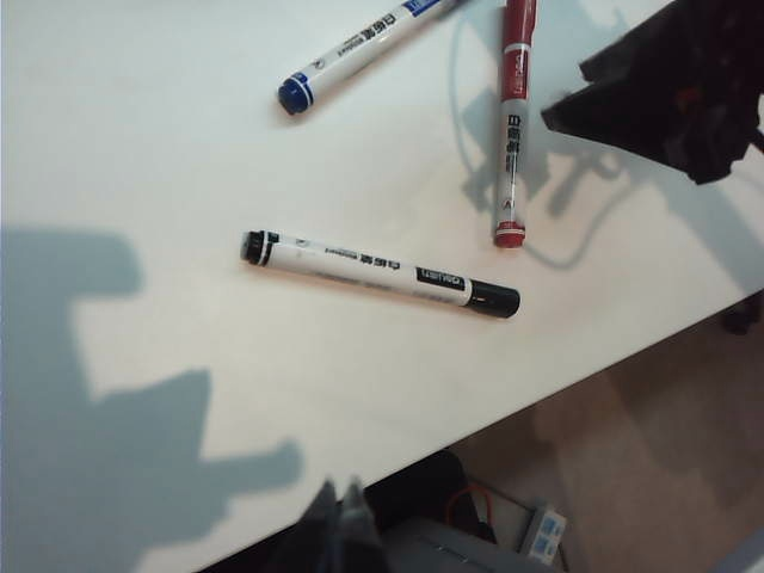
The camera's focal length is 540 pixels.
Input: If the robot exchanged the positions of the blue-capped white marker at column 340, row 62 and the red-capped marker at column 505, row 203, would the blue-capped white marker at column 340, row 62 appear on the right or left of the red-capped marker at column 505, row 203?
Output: right
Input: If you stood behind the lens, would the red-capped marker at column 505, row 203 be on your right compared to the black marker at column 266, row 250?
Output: yes
